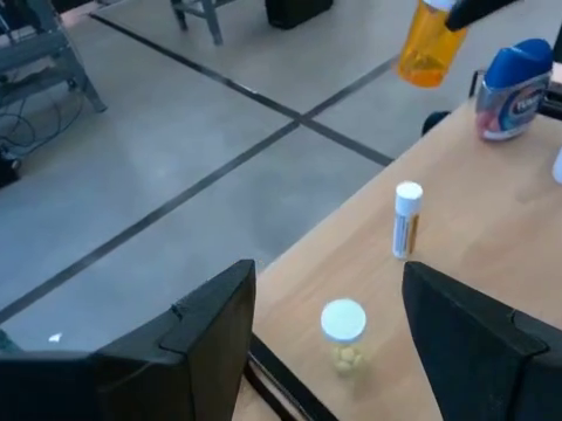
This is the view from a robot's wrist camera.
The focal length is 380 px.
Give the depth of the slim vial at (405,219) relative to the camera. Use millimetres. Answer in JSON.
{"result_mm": 276}

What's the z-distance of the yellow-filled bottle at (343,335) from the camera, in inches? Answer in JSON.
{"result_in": 8.4}

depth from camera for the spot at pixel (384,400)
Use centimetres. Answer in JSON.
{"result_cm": 24.0}

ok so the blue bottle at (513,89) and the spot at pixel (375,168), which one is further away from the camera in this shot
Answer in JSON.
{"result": "spot at pixel (375,168)"}

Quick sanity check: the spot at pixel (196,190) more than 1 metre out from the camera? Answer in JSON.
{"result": true}

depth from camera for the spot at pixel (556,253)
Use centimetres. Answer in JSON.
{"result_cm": 28.9}

